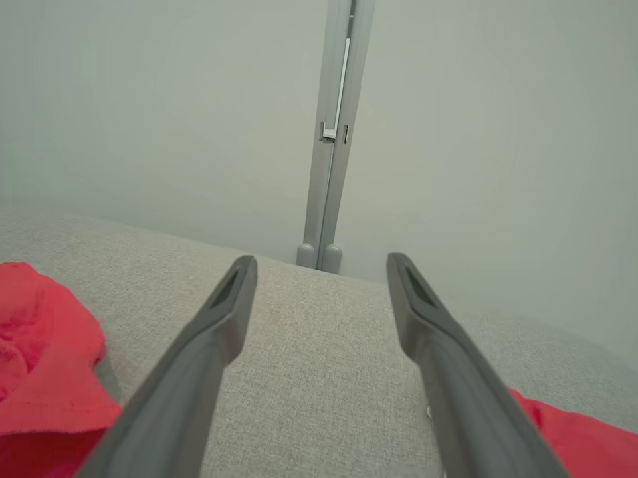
Prompt: Is the spot at (558, 127) less than 100cm out from the lens?
A. No B. Yes
Response: B

Prompt: What is the Euclidean distance between the spot at (549, 238) and the spot at (235, 87)?
A. 64.5cm B. 39.4cm
Response: A

Prompt: Tell me by how much the spot at (235, 87) is farther from the camera than the spot at (532, 401).
A. 24.2cm B. 10.2cm C. 15.7cm D. 37.3cm
Response: D

Prompt: How far is the spot at (558, 127) from the spot at (532, 401)?
A. 47.9cm B. 83.1cm
Response: A

